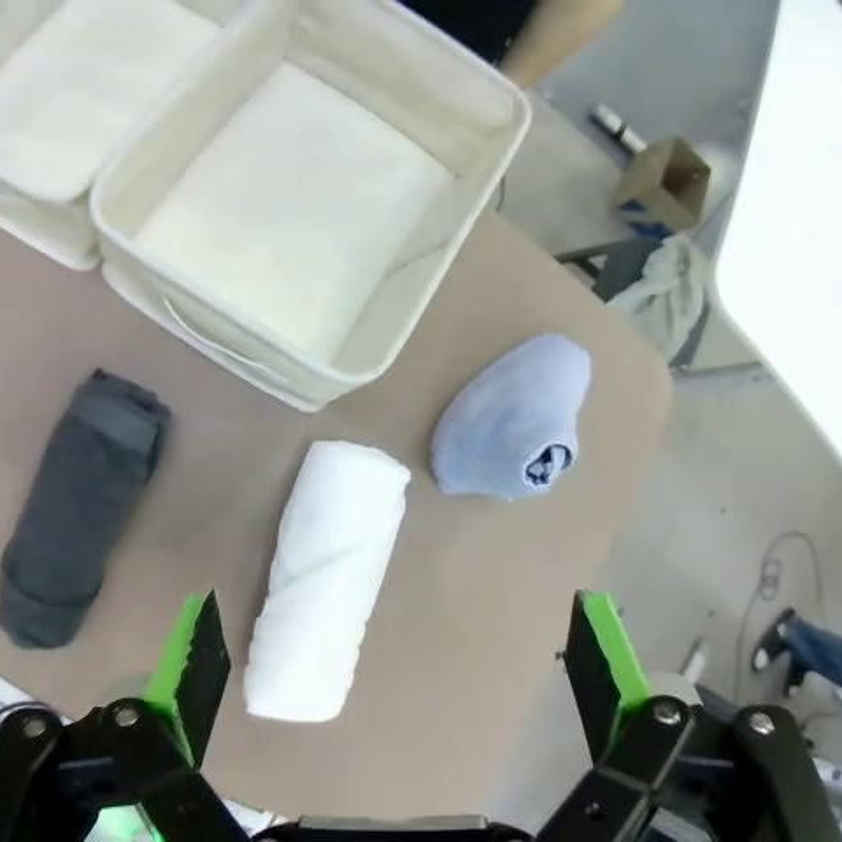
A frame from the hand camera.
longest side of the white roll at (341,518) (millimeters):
212
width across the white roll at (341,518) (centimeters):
7.9
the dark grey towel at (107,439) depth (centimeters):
40.2
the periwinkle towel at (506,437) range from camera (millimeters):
425
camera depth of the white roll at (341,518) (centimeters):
45.9
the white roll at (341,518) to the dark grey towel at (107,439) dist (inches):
6.9
